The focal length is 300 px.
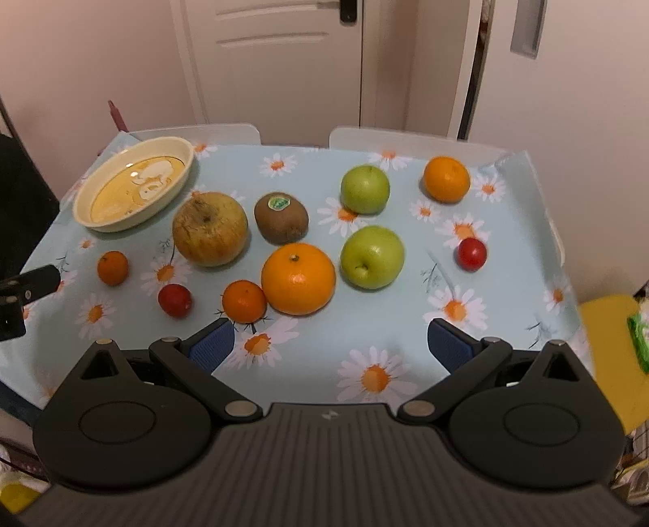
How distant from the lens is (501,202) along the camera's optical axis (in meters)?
0.34

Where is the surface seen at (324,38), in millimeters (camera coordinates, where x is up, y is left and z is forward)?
(832, 18, 982)

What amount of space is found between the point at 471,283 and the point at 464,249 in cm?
3.4

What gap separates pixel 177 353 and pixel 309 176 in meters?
0.32

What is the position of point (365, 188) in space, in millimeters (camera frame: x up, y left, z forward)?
(62, -37, 302)

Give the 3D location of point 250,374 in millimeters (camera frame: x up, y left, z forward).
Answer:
(-99, 62, 220)

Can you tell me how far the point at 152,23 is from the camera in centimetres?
80.8

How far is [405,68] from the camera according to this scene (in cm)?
102.6

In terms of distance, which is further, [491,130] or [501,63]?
[491,130]

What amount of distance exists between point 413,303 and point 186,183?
331mm

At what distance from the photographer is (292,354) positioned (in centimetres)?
23.2

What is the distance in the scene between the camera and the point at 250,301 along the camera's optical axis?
234 mm

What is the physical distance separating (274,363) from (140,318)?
14.4 centimetres

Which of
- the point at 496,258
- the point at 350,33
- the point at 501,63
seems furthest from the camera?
the point at 350,33

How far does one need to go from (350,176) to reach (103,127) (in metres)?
0.99

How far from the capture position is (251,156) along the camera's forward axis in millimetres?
412

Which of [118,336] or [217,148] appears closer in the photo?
[118,336]

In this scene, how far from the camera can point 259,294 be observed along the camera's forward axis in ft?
0.79

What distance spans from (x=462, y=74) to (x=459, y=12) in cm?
10.9

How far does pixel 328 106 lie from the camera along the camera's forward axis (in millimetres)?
1223

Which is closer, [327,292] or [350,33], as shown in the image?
[327,292]

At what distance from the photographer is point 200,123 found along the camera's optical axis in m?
1.36

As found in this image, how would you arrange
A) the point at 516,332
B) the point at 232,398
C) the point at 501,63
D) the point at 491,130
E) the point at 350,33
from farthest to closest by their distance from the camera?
1. the point at 350,33
2. the point at 491,130
3. the point at 501,63
4. the point at 516,332
5. the point at 232,398
